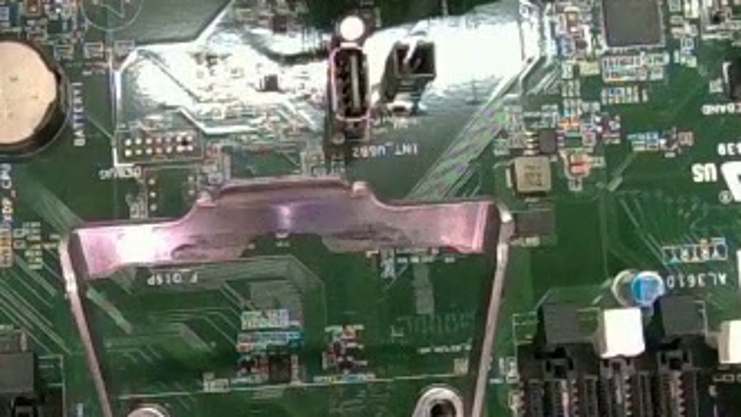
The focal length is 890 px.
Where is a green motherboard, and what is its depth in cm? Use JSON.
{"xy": [713, 131], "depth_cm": 17.2}
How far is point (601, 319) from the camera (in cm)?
15.3
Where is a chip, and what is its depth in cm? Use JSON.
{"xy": [630, 10], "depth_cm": 17.4}
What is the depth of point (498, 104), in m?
0.173
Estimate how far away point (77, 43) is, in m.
0.175
